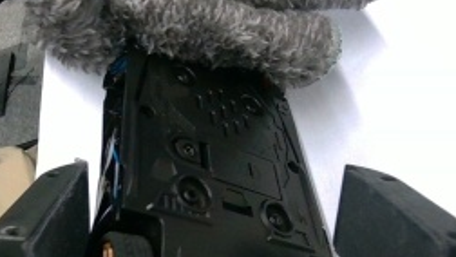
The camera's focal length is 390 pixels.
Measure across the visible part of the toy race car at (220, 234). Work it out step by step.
True size ≈ 5.5 cm
Edge pixels: (98, 214), (332, 253)
Apparent size = √((332 - 98)² + (253 - 214)²) = 237 px
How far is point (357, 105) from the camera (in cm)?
16.3
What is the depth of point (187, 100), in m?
0.122
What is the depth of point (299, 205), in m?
0.098
